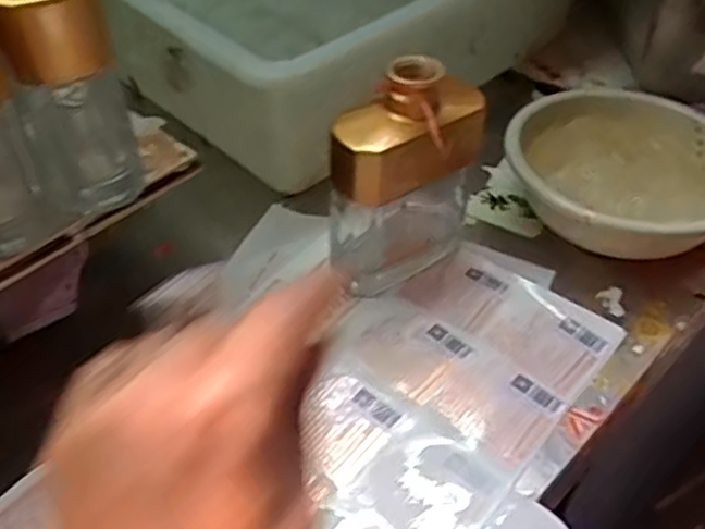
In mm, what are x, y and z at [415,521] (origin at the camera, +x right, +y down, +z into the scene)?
(37, 153, 435)

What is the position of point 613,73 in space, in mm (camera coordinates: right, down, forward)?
(268, -196, 753)

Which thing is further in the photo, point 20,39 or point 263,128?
point 263,128

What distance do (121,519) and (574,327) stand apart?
0.417 meters

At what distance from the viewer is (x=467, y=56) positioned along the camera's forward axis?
69.3 cm

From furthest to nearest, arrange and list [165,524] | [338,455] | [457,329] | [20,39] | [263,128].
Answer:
1. [263,128]
2. [457,329]
3. [338,455]
4. [20,39]
5. [165,524]

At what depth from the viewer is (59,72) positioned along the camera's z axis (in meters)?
0.378

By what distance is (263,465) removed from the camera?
0.596ft

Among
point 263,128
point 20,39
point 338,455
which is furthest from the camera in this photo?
point 263,128

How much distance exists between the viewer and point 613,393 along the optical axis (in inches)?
19.68

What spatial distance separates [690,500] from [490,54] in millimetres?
695

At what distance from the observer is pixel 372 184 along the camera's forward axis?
475mm

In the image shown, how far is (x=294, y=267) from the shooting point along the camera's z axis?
0.568 meters

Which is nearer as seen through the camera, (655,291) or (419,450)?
(419,450)

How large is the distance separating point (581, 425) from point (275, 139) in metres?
0.315

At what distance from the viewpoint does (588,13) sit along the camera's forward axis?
759 mm

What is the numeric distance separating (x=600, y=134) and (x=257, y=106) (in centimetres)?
31.6

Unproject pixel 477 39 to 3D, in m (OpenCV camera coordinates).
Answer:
(0.117, -0.212, 0.690)

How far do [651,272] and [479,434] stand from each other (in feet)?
0.677

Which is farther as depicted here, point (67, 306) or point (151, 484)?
point (67, 306)

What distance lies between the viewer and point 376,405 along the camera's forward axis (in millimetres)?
487

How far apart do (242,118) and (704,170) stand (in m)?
0.403

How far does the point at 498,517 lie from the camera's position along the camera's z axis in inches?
16.92
